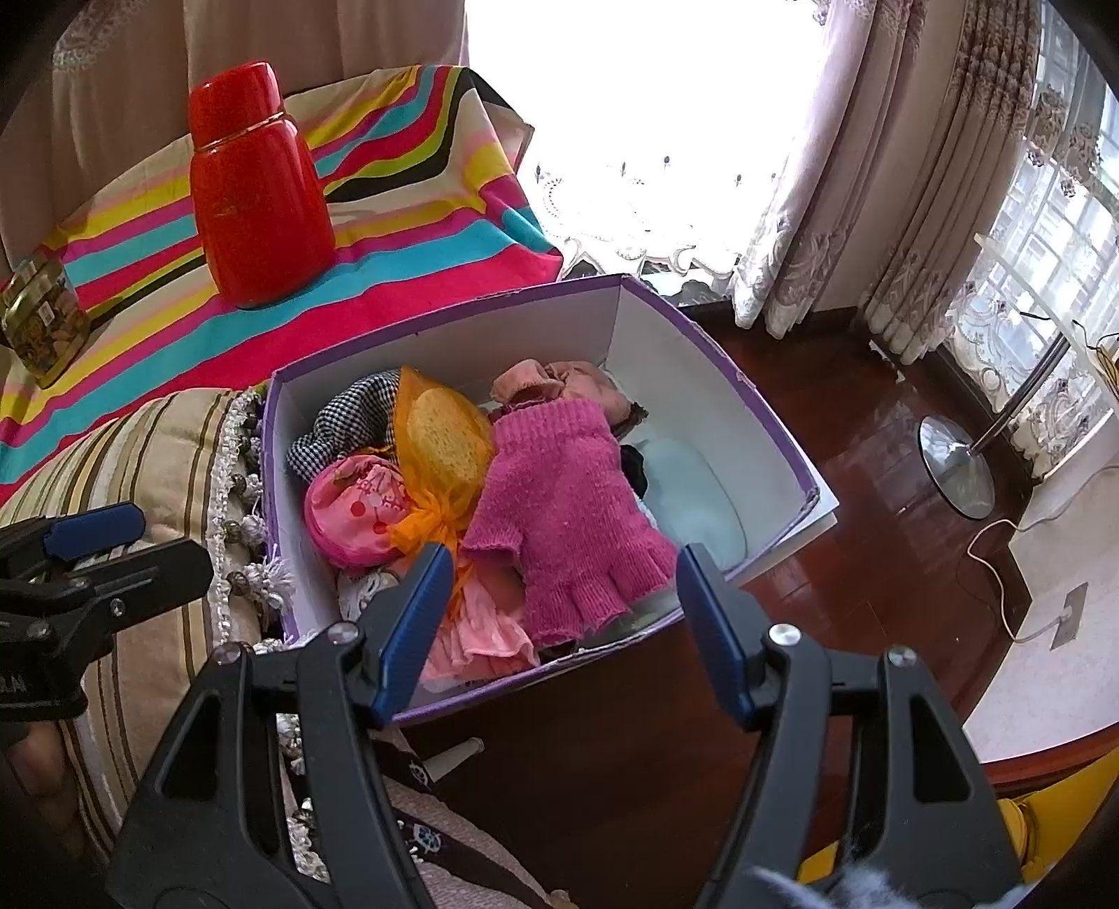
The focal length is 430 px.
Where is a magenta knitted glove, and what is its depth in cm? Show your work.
Pixel: (557, 512)
Edge pixels: (479, 560), (626, 482)
Apparent size = √((626 − 479)² + (560 − 482)²) = 166 px
Actual size ≈ 9.5 cm
Depth = focal length × actual size ÷ apparent size = 430 × 9.5 ÷ 166 = 24.6 cm
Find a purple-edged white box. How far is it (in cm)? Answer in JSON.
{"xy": [732, 484], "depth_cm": 29.8}
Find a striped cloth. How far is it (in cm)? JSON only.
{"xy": [413, 149], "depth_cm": 48.5}
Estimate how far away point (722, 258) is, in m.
1.177
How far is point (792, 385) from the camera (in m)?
1.213
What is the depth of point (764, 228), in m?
0.961
